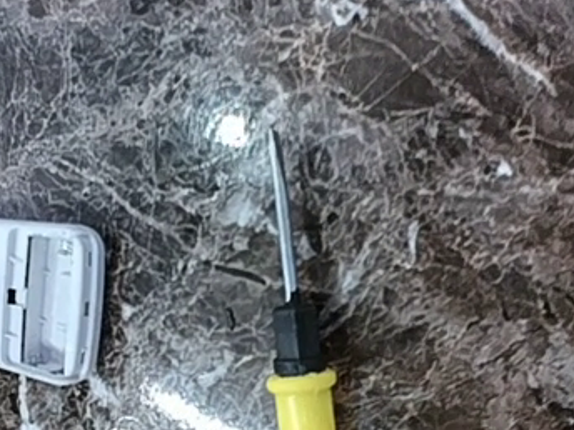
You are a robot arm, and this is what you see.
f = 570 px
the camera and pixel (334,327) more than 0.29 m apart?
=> No
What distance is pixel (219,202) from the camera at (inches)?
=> Looks like 6.9 in.
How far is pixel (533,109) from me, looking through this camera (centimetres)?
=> The depth is 14.5 cm.
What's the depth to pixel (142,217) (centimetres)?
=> Its depth is about 18.4 cm.
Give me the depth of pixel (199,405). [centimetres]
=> The depth is 17.0 cm.
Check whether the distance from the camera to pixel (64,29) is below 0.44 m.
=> Yes
